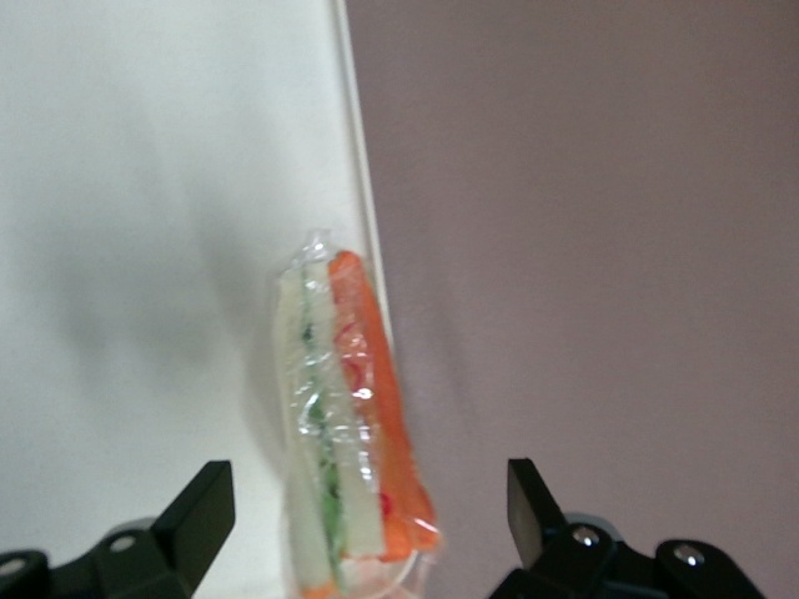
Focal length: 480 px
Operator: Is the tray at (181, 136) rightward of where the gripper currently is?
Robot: no
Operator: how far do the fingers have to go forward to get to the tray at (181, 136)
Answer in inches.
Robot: 4.0 in from the fingertips.
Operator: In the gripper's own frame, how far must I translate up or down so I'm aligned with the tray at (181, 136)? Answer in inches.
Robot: Move the gripper 4.9 in up.
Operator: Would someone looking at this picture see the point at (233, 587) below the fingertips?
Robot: Yes.
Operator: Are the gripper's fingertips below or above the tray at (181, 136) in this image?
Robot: The gripper's fingertips appear below the tray at (181, 136) in the image.
